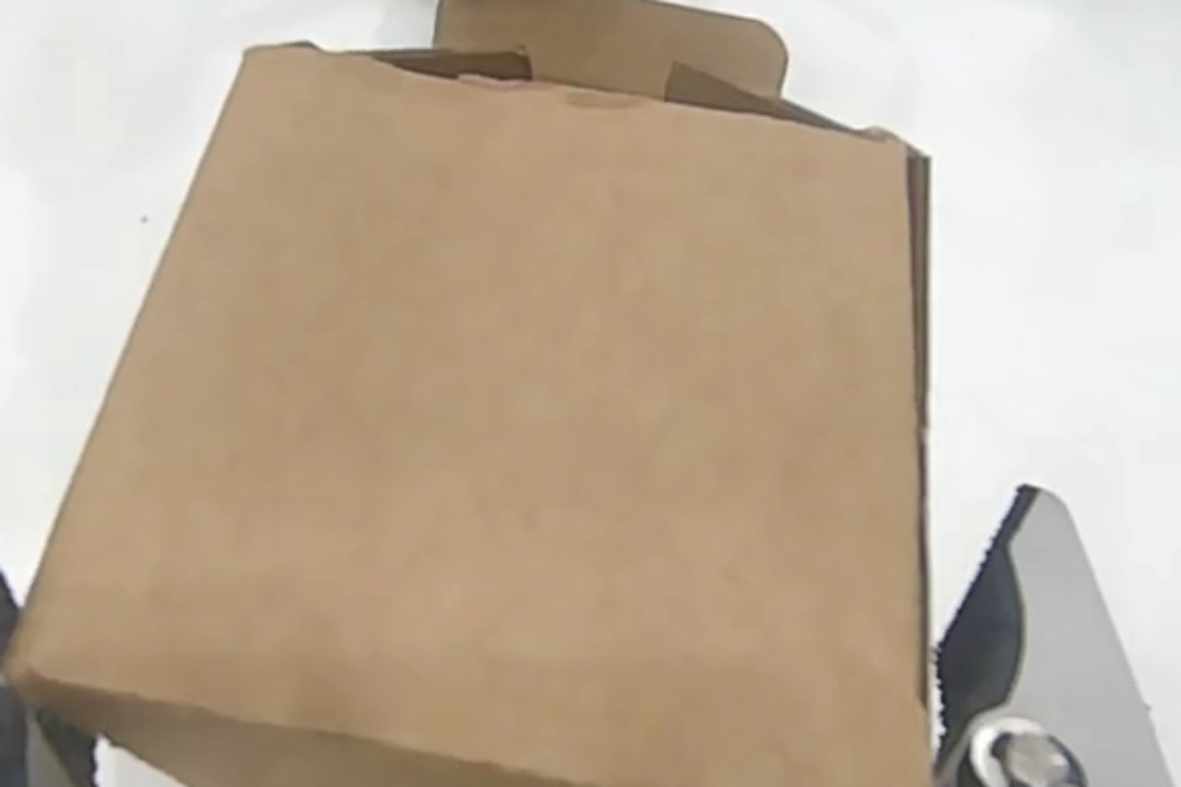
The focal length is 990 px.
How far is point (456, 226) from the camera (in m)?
0.104
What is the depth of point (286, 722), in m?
0.080
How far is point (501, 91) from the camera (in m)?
0.113
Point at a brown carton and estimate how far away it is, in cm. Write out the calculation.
Pixel: (497, 496)
Edge pixels: (126, 348), (920, 495)
Size in pixels = √((920 − 126)² + (495 − 348)²) = 807 px
Actual size ≈ 7.8 cm
Depth = focal length × actual size ÷ size in pixels = 990 × 7.8 ÷ 807 = 9.6 cm
